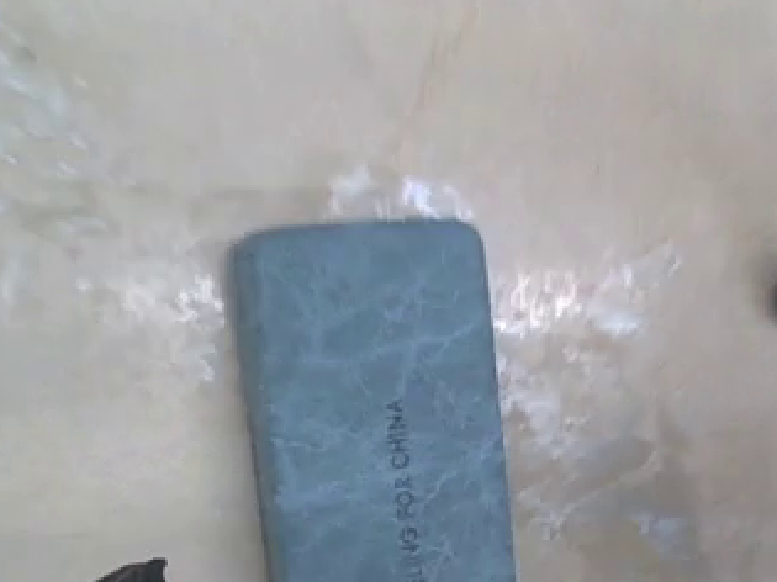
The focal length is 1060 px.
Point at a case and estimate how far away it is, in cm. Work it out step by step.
Location: (378, 509)
Endpoints: (263, 526), (508, 500)
Size in pixels = √((508 - 263)² + (526 - 500)²) = 246 px
Actual size ≈ 6.8 cm
Depth = focal length · actual size / size in pixels = 1060 · 6.8 / 246 = 29.3 cm
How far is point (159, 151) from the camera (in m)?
0.295
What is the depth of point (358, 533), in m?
0.286
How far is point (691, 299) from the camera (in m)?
0.362
